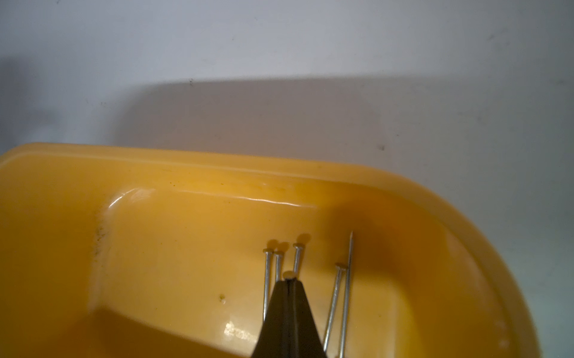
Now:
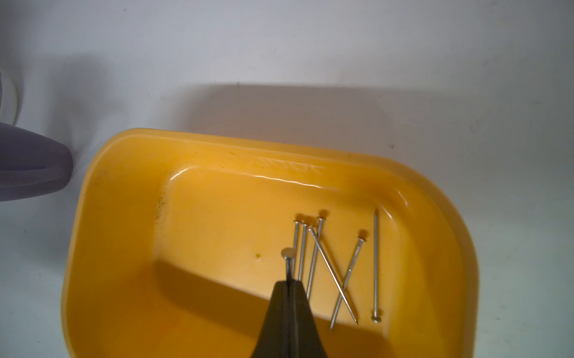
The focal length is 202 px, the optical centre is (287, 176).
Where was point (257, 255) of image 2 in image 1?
[221, 296]
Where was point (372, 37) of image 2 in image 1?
[348, 15]
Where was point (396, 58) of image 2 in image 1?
[379, 38]
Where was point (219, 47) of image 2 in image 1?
[167, 39]
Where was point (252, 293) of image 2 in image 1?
[217, 346]
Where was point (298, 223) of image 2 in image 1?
[269, 253]
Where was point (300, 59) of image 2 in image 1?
[263, 47]
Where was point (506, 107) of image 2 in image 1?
[520, 90]
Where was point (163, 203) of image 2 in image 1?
[104, 235]
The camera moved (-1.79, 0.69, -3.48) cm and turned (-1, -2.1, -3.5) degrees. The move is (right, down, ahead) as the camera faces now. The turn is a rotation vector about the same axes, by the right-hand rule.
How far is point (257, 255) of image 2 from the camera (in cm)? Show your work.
Match in image 1: (221, 296)
Lens distortion: small, but non-square pixels can throw off triangulation
Estimated depth ≈ 17.2 cm
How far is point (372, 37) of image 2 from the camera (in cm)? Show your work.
Match in image 1: (348, 15)
Lens distortion: small, but non-square pixels can throw off triangulation
Estimated depth ≈ 16.5 cm
